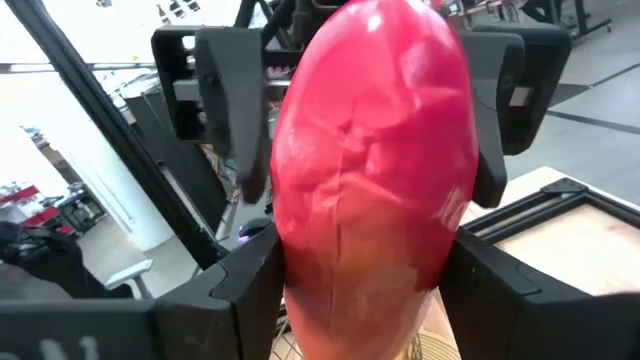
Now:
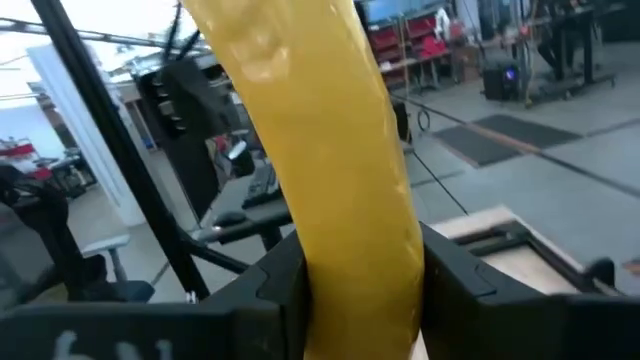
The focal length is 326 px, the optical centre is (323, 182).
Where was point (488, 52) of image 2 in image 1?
[474, 17]
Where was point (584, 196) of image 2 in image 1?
[603, 147]
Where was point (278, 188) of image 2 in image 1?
hidden
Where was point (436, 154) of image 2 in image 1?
hidden
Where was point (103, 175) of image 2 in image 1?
[111, 204]
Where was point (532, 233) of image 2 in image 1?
[592, 190]
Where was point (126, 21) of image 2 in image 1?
[108, 46]
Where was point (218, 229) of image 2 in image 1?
[246, 238]
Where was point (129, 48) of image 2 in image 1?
[115, 74]
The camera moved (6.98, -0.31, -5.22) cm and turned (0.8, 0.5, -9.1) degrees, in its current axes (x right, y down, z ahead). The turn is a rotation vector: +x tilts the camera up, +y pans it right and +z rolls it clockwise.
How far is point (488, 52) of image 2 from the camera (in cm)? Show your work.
Match in image 1: (474, 17)
Lens distortion: small
With the camera's turn undone = (474, 17) rotated by (-0.8, -0.5, 9.1) degrees = (493, 49)
Disparity in x = 493 - 488 = 5 px, too small to triangulate
Depth ≈ 507.9 cm
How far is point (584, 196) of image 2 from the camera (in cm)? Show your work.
Match in image 1: (603, 147)
Lens distortion: small
With the camera's turn undone = (603, 147) rotated by (-0.8, -0.5, 9.1) degrees = (600, 196)
Disparity in x = 600 - 584 = 16 px
Pixels from centre = 600 - 323 = 277 px
Depth = (focal length * move right - pixels from centre * move ahead) / disparity = (326 * 6.98 - 277 * (-5.22)) / 16 = (2275.48 - (-1445.94)) / 16 = 3721.42 / 16 = 232.6 cm
